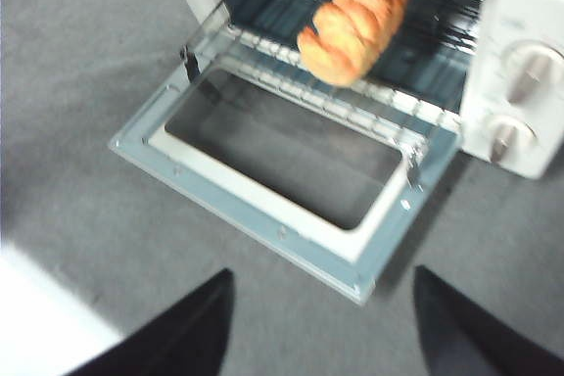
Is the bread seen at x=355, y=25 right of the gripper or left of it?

Right

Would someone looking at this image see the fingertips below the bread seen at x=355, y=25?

Yes

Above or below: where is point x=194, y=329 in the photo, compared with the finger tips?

Below

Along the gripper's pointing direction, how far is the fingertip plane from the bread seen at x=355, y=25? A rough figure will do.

25 cm

